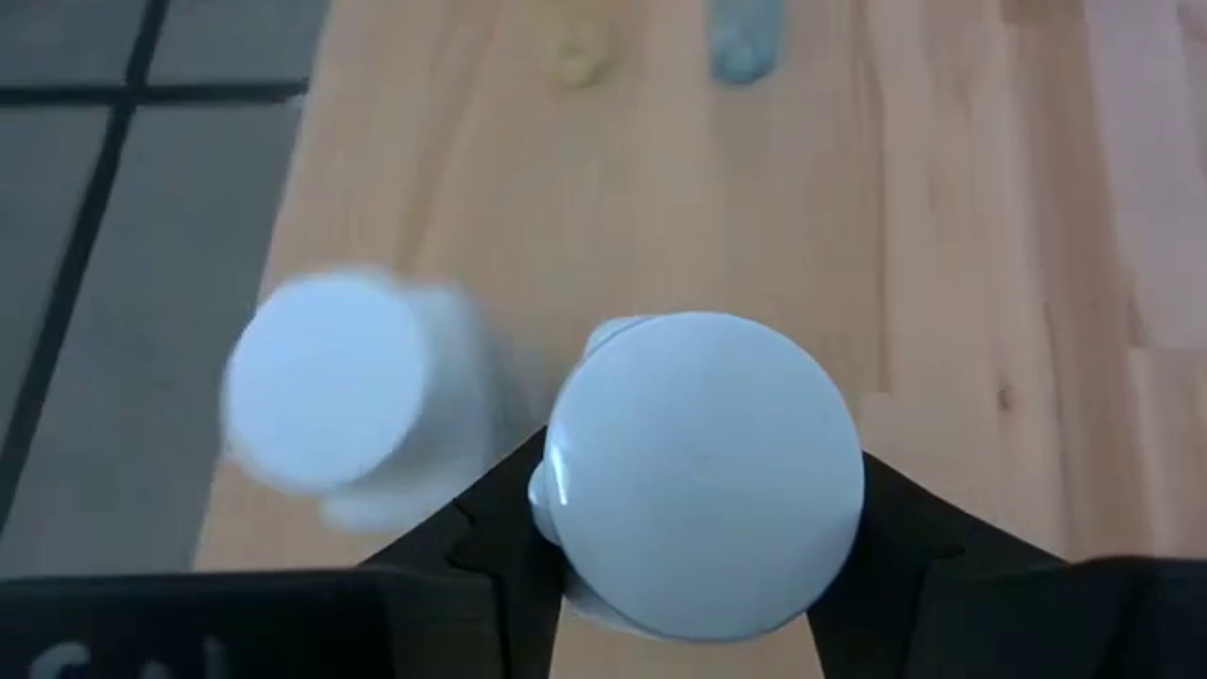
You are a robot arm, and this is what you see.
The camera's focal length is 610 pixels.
Planning a pinch grasp: is the white bottle located at (x=698, y=483) narrower than the 7 cm finger gap?
=> Yes.
What's the camera's distance to the white bottle located at (x=698, y=483)? Reply in plain English.
=> The white bottle located at (x=698, y=483) sits about 7.3 cm away.
